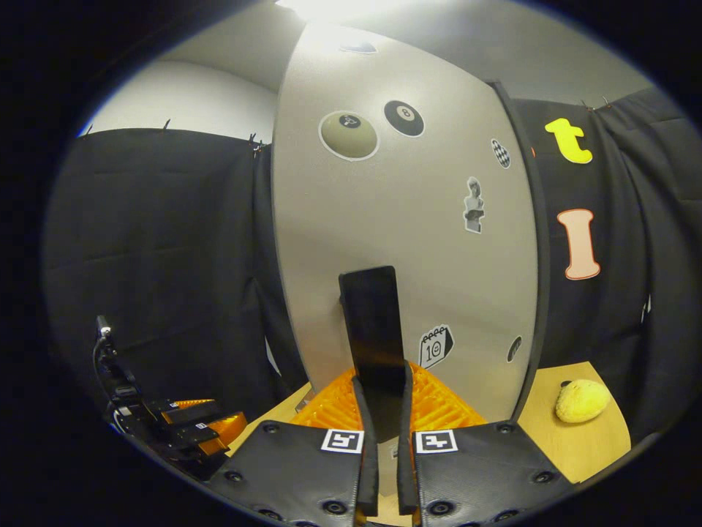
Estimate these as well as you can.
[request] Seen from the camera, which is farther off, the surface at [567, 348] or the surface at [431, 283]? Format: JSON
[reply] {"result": "surface at [567, 348]"}
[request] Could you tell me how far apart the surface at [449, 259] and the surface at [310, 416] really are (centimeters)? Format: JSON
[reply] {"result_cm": 13.6}
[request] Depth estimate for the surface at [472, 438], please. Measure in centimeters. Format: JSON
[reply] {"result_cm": 4.9}
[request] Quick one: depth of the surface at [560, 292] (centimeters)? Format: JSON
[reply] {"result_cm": 55.2}
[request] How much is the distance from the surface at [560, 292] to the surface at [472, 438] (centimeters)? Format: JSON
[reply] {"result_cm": 84.4}
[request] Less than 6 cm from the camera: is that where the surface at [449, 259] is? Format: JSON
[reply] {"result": false}
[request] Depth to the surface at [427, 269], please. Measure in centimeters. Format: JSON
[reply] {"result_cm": 14.2}
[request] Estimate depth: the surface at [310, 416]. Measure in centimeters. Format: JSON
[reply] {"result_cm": 7.7}
